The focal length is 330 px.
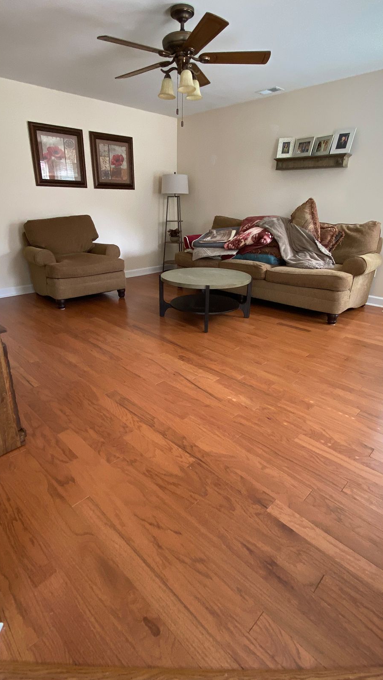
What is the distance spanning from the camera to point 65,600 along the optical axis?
0.97 metres

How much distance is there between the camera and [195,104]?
427 cm

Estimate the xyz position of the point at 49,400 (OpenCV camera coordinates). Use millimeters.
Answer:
(-808, 340, 1896)

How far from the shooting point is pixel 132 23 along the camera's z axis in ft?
7.52

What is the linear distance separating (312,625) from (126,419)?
1.11 meters

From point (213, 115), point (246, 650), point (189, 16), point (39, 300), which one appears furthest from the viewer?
point (213, 115)

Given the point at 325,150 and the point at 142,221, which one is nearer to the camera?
the point at 325,150

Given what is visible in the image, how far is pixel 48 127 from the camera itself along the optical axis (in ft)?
12.1

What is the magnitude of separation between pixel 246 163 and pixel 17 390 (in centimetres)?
398

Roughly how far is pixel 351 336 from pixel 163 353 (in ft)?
5.36

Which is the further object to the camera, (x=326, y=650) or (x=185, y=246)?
(x=185, y=246)

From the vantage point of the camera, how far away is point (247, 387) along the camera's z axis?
6.77ft

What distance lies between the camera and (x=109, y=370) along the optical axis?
7.28 ft

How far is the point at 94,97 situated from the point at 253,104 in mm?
1968

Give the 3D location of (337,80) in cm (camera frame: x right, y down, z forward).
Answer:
(151, -270, 339)

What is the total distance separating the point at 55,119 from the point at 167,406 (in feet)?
12.4

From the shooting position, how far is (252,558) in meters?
1.10

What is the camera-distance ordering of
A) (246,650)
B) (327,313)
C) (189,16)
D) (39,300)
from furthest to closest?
(39,300), (327,313), (189,16), (246,650)

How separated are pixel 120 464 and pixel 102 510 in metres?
0.23

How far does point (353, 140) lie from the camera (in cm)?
341

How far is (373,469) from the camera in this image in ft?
4.81

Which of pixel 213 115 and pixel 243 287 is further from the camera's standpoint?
pixel 213 115

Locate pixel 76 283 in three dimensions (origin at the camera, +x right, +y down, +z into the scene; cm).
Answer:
(-119, -59, 342)
